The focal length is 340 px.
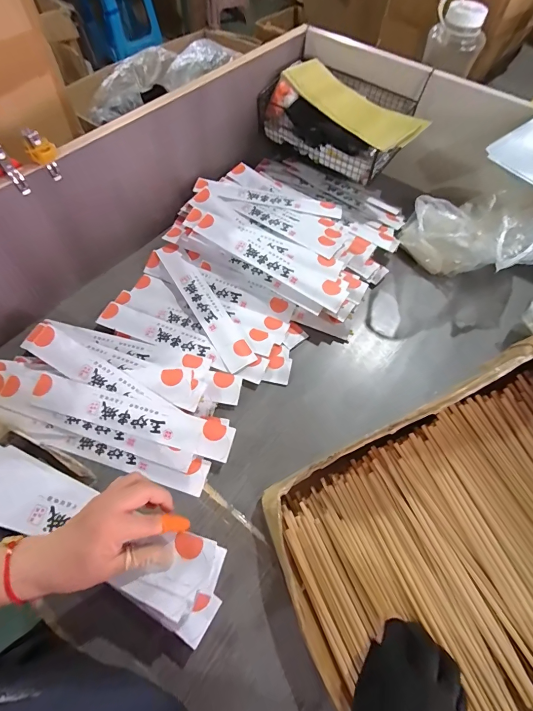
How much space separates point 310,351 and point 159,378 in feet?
0.772

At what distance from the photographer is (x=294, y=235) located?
0.598m

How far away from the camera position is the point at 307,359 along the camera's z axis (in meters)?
0.547

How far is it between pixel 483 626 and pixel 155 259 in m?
0.659

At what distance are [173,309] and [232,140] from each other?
0.384m

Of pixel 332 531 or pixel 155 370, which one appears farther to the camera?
pixel 155 370

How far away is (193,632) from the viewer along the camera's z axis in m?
0.350

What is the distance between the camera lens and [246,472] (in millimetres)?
459

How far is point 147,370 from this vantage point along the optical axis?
1.613ft

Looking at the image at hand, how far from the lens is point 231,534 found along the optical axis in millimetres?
422

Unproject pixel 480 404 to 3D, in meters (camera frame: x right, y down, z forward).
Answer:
(0.237, 0.054, 0.379)

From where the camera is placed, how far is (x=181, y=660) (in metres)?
0.359

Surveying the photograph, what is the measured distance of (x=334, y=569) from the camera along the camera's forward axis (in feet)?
1.215

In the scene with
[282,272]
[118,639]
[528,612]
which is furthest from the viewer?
[282,272]

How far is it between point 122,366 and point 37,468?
161 millimetres

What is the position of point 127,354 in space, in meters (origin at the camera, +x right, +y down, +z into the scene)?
(-0.208, -0.001, 0.513)

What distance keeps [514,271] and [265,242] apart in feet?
1.605

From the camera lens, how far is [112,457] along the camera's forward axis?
0.456 meters

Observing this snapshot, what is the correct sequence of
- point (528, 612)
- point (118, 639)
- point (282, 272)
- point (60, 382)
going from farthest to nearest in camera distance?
point (282, 272)
point (60, 382)
point (118, 639)
point (528, 612)

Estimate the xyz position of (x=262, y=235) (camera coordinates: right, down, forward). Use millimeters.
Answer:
(-6, -205, 585)

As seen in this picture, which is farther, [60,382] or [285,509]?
[60,382]

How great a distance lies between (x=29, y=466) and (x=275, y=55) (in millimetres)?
786

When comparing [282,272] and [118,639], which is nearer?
[118,639]
